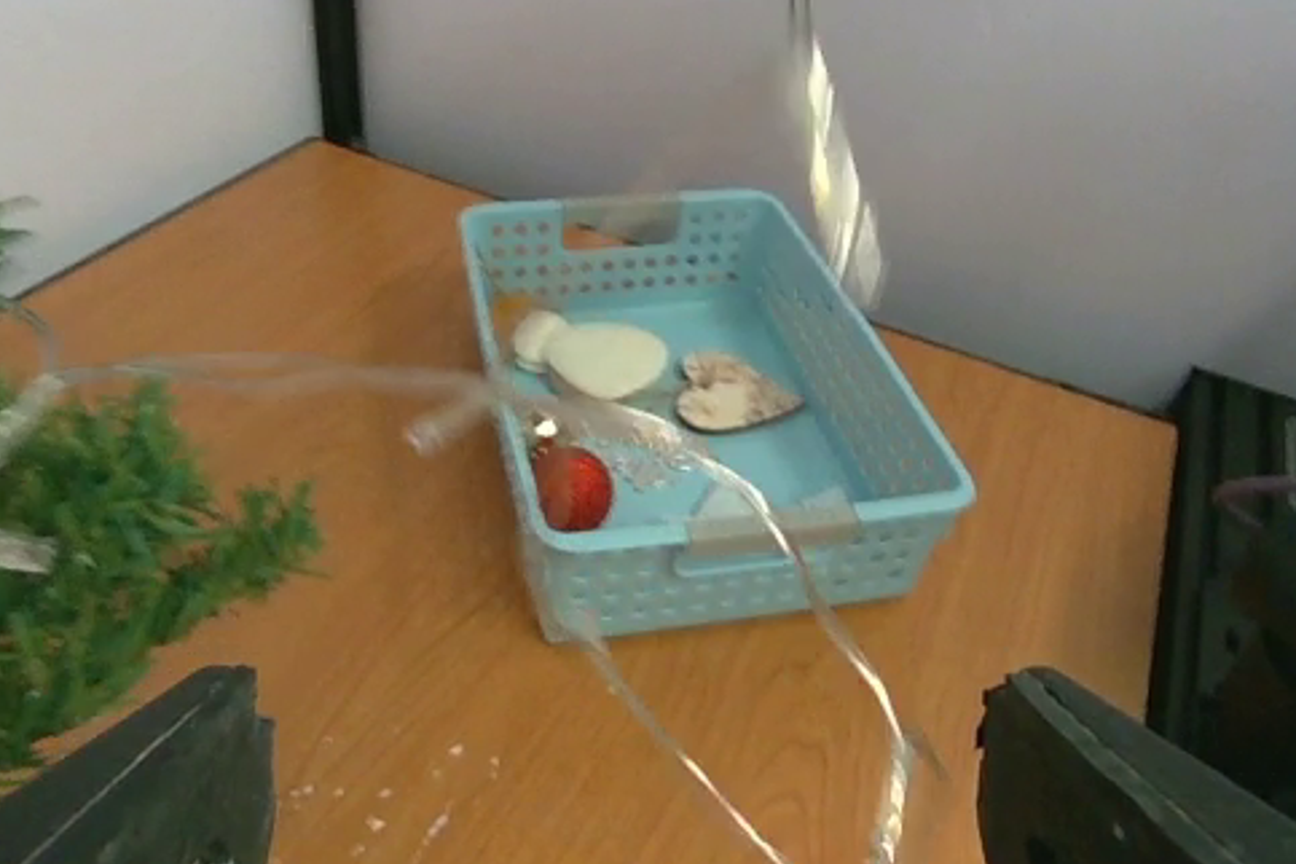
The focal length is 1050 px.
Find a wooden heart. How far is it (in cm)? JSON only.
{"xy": [725, 398], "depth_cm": 64.7}
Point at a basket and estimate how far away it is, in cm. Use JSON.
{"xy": [709, 269], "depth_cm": 72.0}
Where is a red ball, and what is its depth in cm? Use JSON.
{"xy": [572, 478], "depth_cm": 53.0}
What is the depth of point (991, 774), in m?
0.096
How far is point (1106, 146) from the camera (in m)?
0.672
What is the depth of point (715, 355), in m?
0.677
